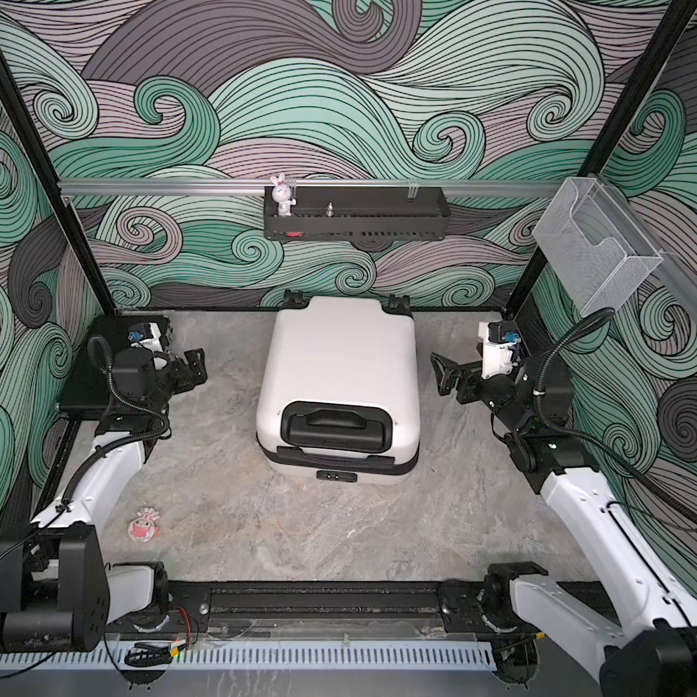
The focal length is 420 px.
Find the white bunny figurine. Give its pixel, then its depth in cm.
(281, 192), 89.4 cm
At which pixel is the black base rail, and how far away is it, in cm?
(222, 604), 76.2 cm
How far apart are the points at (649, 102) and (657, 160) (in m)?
0.12
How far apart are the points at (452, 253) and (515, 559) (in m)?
0.73
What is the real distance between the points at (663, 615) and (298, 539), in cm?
56.6
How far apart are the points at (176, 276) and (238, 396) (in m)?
0.38
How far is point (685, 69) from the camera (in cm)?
73.2
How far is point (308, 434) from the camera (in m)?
0.76
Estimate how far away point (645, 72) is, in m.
0.79
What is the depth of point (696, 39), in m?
0.71
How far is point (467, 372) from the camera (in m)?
0.68
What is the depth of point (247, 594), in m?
0.77
